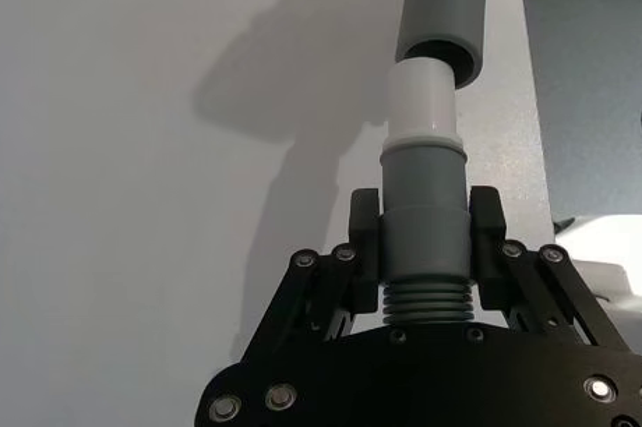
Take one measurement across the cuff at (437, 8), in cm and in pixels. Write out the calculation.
Real span: about 2.8 cm
Edges: (404, 4), (485, 16)
Span in pixels = sqrt((485 - 404)^2 + (16 - 4)^2) = 82 px
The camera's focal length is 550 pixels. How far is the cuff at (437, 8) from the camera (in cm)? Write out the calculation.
Distance from the camera = focal length * real span / span in pixels = 550 * 2.8 / 82 = 18.8 cm
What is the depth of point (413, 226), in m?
0.149
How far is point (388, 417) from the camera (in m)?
0.093
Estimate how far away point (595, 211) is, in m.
1.038
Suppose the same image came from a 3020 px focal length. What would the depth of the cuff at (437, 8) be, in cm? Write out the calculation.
Distance from the camera = focal length * real span / span in pixels = 3020 * 2.8 / 82 = 103.1 cm
